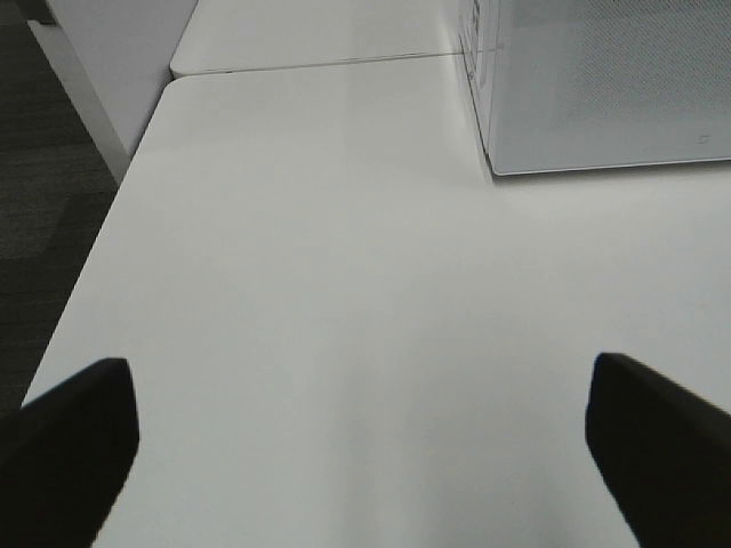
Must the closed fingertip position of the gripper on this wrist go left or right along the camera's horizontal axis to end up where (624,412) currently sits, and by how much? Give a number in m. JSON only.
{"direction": "right", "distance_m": 0.049}

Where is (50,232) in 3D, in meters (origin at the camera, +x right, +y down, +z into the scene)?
(-0.893, -0.048, 1.625)

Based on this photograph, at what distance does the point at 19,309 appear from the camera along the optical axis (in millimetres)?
1441

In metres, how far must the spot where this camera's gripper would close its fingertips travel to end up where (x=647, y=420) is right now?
0.054

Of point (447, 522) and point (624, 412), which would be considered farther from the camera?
point (447, 522)

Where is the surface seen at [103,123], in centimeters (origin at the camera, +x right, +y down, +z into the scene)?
(-26.5, -12.8, 57.9)

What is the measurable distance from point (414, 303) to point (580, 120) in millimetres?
202

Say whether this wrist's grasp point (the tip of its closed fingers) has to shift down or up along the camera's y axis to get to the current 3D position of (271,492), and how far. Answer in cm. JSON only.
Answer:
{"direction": "down", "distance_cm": 12.0}

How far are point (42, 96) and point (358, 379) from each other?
222.2 centimetres

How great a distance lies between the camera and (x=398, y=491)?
0.345 metres

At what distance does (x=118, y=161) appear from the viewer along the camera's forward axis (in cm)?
61.5

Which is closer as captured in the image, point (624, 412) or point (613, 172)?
point (624, 412)

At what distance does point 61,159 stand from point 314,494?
1.844 meters

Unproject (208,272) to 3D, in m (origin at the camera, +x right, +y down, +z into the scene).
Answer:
(-0.133, 0.020, 0.485)

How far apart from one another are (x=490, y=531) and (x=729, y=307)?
9.51 inches

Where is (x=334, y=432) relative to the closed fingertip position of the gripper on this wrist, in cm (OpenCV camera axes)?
(-1.9, 9.0, 25.4)

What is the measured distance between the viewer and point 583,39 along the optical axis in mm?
410

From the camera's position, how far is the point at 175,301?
0.466 meters

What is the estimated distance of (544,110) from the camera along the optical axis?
1.484ft

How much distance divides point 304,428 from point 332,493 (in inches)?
1.87

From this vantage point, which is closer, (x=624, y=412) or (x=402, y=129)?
(x=624, y=412)

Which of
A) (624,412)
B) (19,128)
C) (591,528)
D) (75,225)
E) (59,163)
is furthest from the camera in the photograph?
(19,128)

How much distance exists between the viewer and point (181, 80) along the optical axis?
0.708 meters

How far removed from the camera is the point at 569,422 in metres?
0.364

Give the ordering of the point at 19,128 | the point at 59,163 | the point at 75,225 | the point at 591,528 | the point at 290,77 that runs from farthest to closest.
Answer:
the point at 19,128 → the point at 59,163 → the point at 75,225 → the point at 290,77 → the point at 591,528

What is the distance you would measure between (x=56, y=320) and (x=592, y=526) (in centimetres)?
140.2

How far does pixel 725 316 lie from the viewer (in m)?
0.407
